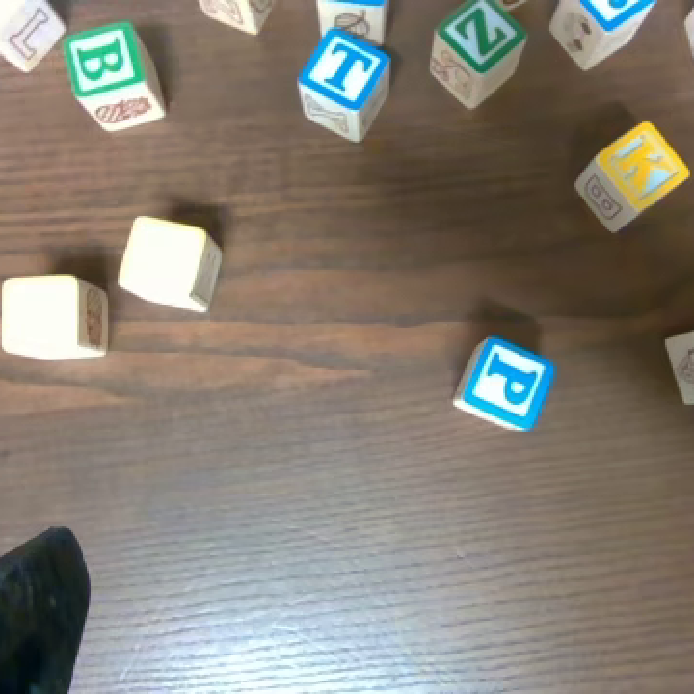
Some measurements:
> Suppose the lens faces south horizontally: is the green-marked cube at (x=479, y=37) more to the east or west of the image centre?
west
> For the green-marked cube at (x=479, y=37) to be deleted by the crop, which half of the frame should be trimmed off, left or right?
right
